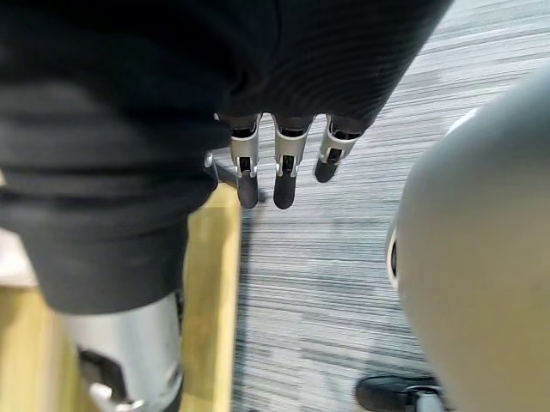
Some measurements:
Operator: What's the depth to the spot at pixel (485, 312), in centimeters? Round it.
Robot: 11 centimeters.
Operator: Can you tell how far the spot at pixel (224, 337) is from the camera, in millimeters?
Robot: 549 millimeters.
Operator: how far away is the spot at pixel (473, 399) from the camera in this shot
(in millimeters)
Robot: 116 millimeters.
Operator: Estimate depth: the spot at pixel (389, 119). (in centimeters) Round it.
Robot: 56 centimeters.
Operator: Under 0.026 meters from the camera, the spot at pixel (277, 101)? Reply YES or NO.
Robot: NO.
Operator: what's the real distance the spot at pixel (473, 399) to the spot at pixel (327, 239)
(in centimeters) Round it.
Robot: 48 centimeters.
